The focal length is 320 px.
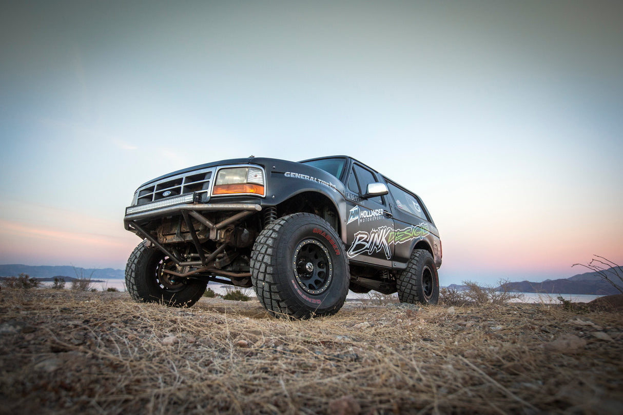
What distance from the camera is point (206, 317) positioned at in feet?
8.11

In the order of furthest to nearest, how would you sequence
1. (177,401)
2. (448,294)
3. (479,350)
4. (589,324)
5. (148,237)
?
(448,294), (148,237), (589,324), (479,350), (177,401)

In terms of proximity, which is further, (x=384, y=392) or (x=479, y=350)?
(x=479, y=350)

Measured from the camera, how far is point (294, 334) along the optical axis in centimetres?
208

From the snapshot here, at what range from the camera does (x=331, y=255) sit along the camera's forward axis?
321 cm

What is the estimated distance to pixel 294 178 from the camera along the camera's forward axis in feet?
10.3

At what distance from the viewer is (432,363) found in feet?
4.89

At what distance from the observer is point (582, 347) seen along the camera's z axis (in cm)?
159

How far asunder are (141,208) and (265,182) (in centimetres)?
131

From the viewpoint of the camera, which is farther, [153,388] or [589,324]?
[589,324]

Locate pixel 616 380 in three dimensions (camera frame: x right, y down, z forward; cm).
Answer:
(108, 61, 112)

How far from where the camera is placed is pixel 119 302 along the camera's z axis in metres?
2.98

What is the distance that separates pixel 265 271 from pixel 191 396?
143 centimetres

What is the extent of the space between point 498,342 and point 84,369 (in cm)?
207

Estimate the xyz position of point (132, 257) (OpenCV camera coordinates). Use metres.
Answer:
(-2.17, 0.61, 3.84)

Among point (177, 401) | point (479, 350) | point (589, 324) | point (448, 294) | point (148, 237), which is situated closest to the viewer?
point (177, 401)

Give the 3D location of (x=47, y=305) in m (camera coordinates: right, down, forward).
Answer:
(-1.96, 0.73, 2.34)

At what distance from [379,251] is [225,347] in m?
3.06

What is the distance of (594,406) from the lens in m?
0.90

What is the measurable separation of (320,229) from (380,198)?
217cm

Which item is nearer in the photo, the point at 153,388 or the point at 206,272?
the point at 153,388

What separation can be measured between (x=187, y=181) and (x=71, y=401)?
2245 mm

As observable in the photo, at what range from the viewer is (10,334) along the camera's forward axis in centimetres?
157
